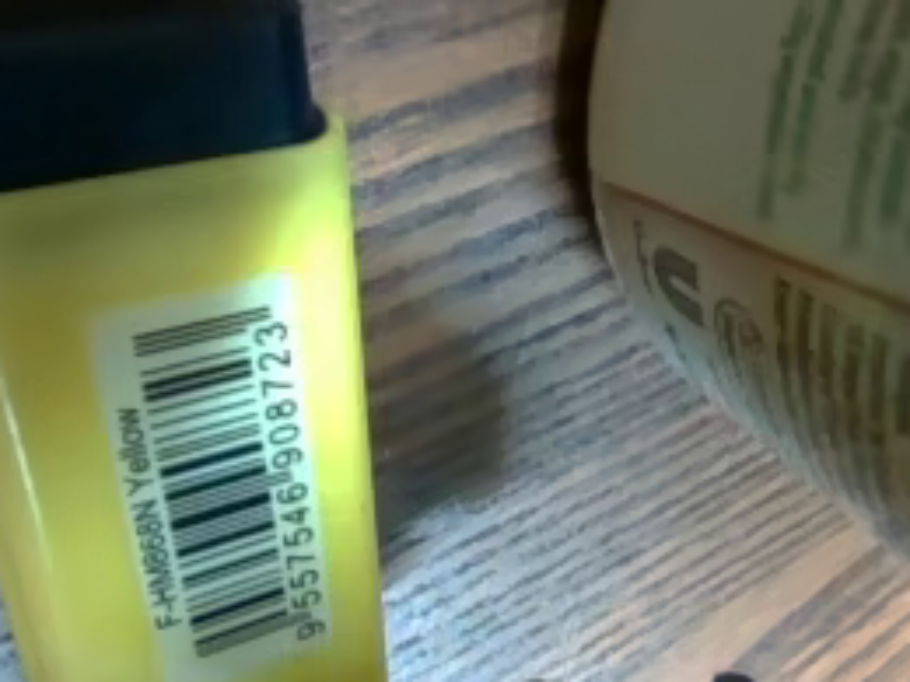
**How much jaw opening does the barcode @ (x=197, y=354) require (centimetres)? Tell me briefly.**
The physical width of the barcode @ (x=197, y=354) comes out to 1 cm.

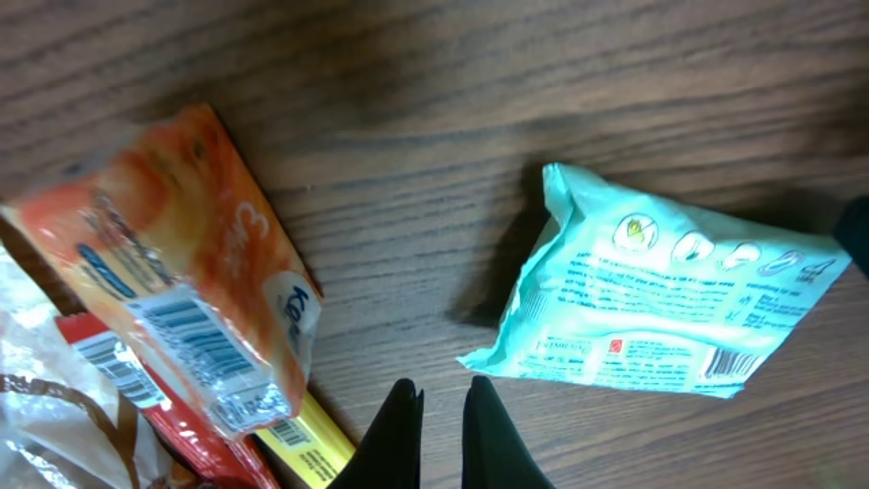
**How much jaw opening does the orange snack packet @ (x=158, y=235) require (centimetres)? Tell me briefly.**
The physical width of the orange snack packet @ (x=158, y=235) comes out to 5 cm.

